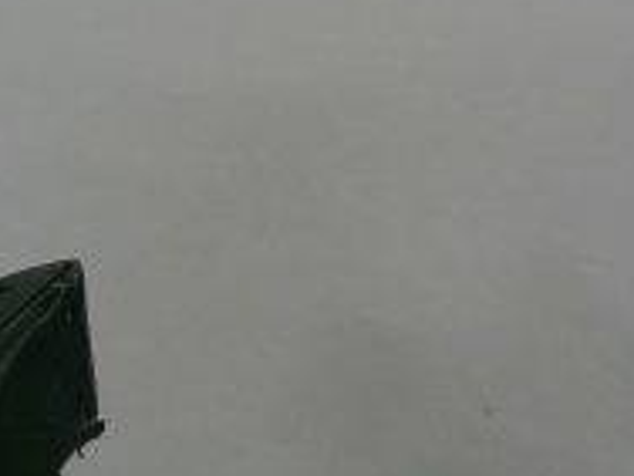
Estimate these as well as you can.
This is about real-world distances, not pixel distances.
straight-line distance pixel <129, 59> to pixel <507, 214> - 106mm
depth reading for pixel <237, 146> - 181mm
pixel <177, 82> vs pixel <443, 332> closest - pixel <443, 332>
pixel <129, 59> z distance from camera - 196mm
